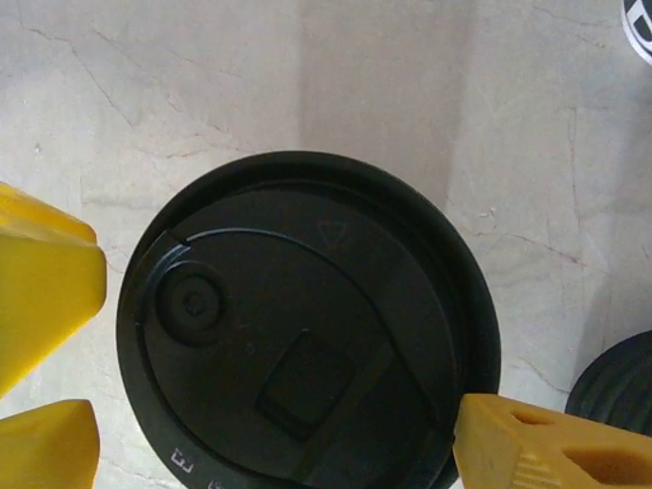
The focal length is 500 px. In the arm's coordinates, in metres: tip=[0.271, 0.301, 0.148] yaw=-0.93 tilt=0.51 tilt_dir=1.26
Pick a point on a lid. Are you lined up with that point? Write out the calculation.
Lid: pixel (298, 338)
Going straight down, the gripper lands at: (288, 407)
Error right in the image ≈ 0.002 m
Error up in the image ≈ 0.015 m
Image right, in the arm's axes = (cos(yaw), sin(yaw)) = (cos(-0.93), sin(-0.93)) = (0.598, -0.802)
Image up, in the arm's axes = (-sin(yaw), cos(yaw)) = (0.802, 0.598)
Move = error right × image right + error up × image up = 0.002 × (0.598, -0.802) + 0.015 × (0.802, 0.598) = (0.013, 0.007) m
Goal = tip + move = (0.271, 0.301) + (0.013, 0.007) = (0.284, 0.308) m
Distance to move = √(0.013² + 0.007²) = 0.015 m
Lined up (within 0.02 m)? 0.015 < 0.02, so yes
